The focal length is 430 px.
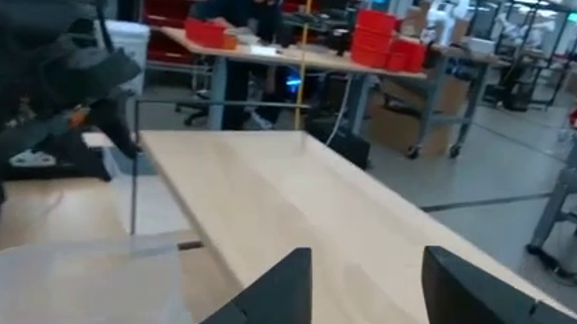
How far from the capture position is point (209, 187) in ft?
1.137

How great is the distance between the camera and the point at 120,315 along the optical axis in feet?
1.319

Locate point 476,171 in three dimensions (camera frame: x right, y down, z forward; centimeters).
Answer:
(169.7, 8.8, 376.9)

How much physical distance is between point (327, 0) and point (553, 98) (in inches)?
131.55

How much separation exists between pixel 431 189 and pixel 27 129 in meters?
3.153

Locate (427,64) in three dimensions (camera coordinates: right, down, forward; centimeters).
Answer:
(115.4, -80.9, 355.3)

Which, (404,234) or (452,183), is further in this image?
(452,183)

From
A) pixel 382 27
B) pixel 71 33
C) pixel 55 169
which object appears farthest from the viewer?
pixel 382 27

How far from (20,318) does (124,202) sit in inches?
8.94

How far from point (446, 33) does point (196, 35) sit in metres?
2.024

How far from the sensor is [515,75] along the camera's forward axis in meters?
5.279

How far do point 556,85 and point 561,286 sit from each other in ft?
12.711

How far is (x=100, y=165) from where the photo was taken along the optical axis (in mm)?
483

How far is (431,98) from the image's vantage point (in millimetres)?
3584

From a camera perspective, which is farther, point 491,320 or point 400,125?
point 400,125

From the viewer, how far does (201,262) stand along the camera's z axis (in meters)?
0.496

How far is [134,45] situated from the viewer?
12.053 feet

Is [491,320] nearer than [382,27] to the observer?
Yes

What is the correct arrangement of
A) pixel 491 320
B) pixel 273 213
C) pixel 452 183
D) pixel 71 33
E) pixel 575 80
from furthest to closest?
pixel 575 80 → pixel 452 183 → pixel 71 33 → pixel 273 213 → pixel 491 320

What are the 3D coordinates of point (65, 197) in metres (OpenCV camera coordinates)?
(-0.288, 0.047, 0.583)

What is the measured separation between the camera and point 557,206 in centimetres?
255.6

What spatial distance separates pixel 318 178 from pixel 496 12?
203.04 inches

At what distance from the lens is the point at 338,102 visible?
358.7 centimetres
